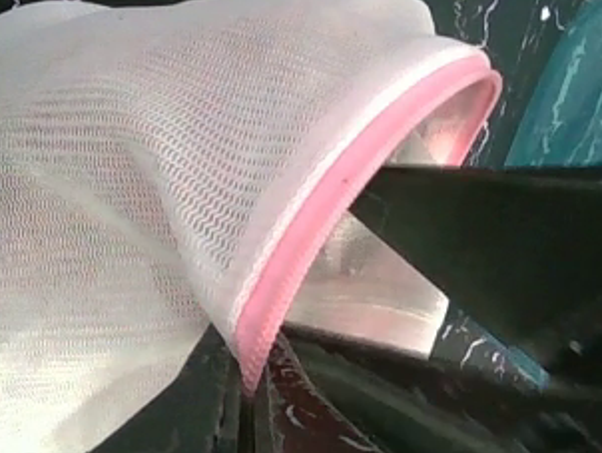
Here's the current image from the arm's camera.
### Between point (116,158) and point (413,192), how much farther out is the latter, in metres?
0.068 m.

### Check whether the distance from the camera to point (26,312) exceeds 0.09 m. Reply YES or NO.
YES.

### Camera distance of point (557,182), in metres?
0.190 m.

